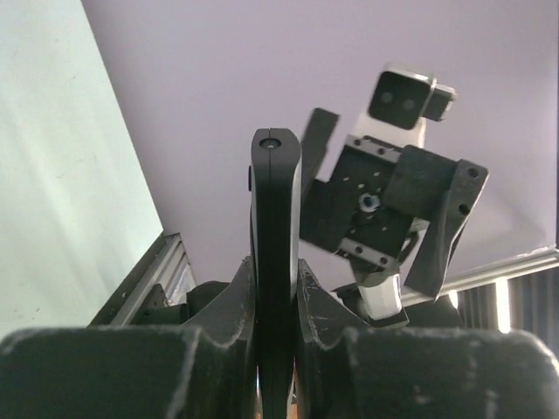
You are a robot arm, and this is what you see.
> Where along the depth axis is the surface at [494, 120], counting from the camera? Round it.
75cm.
> Which of these two is further from the camera: the surface at [244, 254], the surface at [24, 268]?
The surface at [244, 254].
> Need depth of the surface at [111, 396] from the camera. Round it.
4cm.
> Next: the surface at [468, 168] or the surface at [439, 277], which is closer to the camera?
The surface at [439, 277].
> what is distance between the surface at [439, 277] and the surface at [24, 268]
Round it.
35cm.
